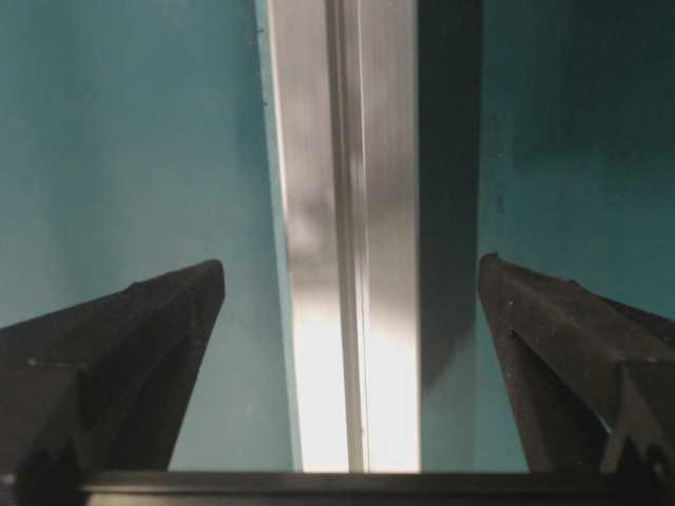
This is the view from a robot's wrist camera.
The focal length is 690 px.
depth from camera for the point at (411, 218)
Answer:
15.5 centimetres.
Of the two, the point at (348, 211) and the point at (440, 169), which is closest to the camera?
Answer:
The point at (348, 211).
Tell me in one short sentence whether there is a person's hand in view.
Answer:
No, there is no hand in view.
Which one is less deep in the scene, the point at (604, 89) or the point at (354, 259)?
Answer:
The point at (354, 259).
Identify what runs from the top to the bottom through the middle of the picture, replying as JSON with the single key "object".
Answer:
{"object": "silvery metal strip with a groove along its length"}
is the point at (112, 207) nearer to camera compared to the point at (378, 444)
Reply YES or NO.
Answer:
NO.
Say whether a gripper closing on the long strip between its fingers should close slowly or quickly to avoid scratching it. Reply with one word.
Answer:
Slowly
